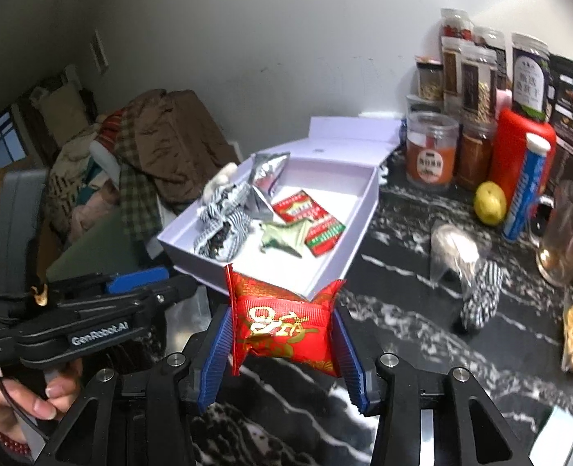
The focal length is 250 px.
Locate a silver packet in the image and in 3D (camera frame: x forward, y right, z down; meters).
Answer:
(266,178), at (0.374, -0.030, -0.083)

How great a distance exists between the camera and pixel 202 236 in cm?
29.5

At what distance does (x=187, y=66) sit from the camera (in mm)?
810

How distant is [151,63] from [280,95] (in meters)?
0.831

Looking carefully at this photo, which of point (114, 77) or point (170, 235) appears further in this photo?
point (114, 77)

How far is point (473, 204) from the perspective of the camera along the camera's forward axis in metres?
0.311

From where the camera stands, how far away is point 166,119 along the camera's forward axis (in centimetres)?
73.9

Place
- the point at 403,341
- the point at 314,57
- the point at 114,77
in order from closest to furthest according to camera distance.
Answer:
the point at 403,341
the point at 314,57
the point at 114,77

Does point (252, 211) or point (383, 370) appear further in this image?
point (252, 211)

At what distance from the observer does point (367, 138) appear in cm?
51.8

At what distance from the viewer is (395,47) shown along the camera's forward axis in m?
0.405

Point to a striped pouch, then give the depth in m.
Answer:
(480,296), 0.183 m

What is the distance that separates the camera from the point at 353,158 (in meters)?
0.358

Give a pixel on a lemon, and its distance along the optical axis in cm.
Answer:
(491, 204), 24.8 cm

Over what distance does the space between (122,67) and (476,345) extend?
1932 millimetres

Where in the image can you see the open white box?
(364, 219)

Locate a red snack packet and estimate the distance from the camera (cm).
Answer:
(284, 325), 10.1 cm

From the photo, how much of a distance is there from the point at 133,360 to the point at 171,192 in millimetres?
653

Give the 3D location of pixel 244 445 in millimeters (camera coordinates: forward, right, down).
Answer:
(153, -35, 176)

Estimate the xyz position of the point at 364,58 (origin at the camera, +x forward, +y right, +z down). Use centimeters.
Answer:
(46.9, 18.4, -41.3)

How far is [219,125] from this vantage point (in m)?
0.947

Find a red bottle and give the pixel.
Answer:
(510, 145)

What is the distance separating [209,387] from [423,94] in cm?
57.1
